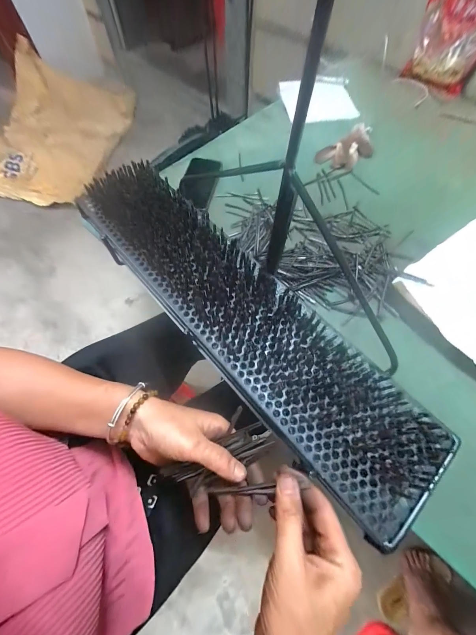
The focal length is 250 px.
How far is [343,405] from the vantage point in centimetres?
28.4

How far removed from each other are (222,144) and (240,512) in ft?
2.623

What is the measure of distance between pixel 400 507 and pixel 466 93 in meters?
1.106

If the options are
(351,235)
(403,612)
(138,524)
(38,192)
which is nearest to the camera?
(138,524)

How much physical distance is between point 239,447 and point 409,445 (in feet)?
0.588

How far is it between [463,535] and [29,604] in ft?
1.485

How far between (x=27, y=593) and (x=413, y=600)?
94.8cm

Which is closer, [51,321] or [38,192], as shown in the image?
[51,321]

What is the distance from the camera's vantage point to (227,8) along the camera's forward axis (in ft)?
3.510

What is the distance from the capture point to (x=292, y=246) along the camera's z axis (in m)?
0.488

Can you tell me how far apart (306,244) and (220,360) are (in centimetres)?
31.5

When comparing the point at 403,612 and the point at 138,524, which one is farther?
the point at 403,612

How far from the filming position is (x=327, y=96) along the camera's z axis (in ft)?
2.573

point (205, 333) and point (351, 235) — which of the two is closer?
point (205, 333)

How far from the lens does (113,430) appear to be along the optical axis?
246 mm

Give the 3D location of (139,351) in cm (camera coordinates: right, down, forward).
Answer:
(-20.5, 7.0, 52.0)

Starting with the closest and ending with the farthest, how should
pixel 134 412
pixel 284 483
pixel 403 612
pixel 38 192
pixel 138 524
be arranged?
pixel 284 483
pixel 134 412
pixel 138 524
pixel 403 612
pixel 38 192

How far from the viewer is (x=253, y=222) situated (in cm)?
51.2

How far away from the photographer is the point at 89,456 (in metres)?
0.294

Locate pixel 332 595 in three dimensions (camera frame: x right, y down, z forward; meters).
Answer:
(0.063, 0.187, 0.168)

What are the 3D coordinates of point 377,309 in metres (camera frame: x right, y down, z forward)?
(0.247, -0.015, 0.441)

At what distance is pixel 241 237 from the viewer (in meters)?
0.494

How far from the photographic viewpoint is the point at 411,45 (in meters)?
0.800
